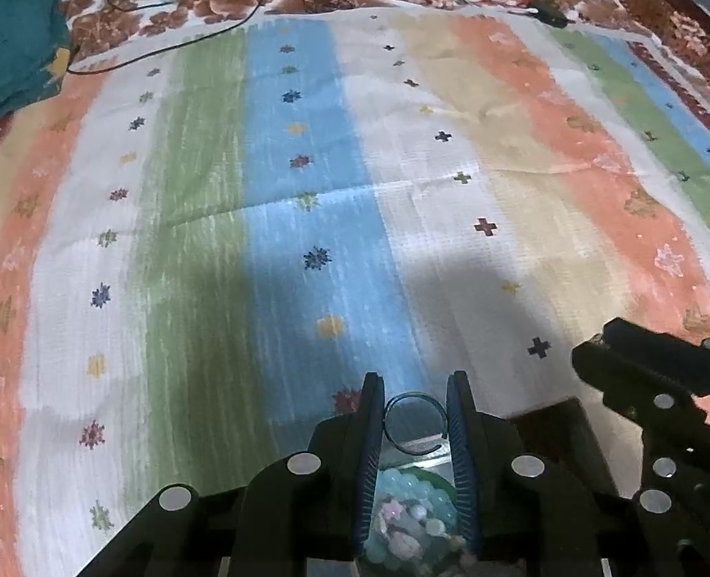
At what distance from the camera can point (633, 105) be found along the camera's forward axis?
0.48 metres

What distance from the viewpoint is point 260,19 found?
0.56 meters

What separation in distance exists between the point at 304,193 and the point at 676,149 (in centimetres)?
50.1

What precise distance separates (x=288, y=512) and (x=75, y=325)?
1.024ft

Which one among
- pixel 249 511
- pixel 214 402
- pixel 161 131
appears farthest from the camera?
pixel 161 131

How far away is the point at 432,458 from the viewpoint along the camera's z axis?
24.6cm

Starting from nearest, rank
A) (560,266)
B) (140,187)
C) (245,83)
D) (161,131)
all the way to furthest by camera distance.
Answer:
(560,266), (140,187), (161,131), (245,83)

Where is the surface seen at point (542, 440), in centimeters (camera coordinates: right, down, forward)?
(9.7, 8.1, 19.7)

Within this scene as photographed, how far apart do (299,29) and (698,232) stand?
0.60m

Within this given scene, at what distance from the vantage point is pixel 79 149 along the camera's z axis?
1.319 ft

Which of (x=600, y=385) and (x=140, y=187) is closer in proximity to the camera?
(x=600, y=385)

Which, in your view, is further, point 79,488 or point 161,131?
point 161,131

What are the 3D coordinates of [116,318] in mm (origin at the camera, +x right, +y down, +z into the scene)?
(-189, 24, 294)

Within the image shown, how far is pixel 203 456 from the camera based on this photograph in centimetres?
24.2

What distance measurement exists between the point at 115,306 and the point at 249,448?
6.26 inches

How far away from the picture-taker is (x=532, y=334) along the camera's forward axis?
0.29 meters

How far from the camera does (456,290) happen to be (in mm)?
310

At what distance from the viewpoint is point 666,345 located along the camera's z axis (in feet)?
0.41

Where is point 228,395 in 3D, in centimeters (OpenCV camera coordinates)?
(-8.5, 7.0, 26.6)

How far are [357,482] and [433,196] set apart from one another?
12.26 inches

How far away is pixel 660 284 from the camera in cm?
31.4

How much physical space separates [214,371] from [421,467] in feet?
0.50
